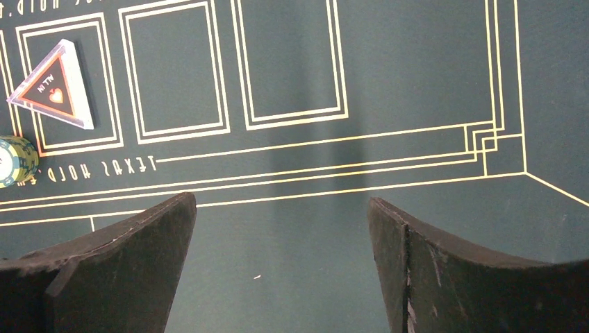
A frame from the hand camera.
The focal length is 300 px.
[request] Camera distance of the spot at 367,127? Round it.
[reply] 22 cm
[request] the camera and the spot at 180,36 more than 14 cm apart?
[reply] yep
[request] So how far is the spot at 53,232 from the spot at 328,161? Round it.
[reply] 25 cm
[request] Quick one: depth of the spot at 452,166? Round it.
[reply] 22 cm
